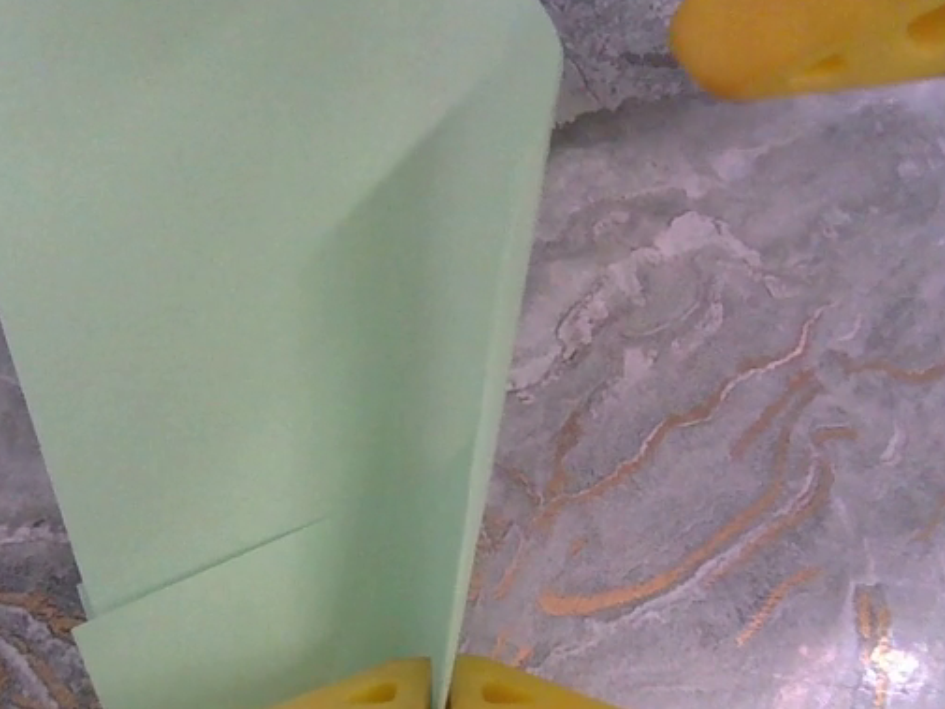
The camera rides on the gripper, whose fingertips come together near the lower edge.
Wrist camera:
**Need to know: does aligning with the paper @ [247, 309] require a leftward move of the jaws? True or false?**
True

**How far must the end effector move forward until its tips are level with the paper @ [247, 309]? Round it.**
~0.04 metres

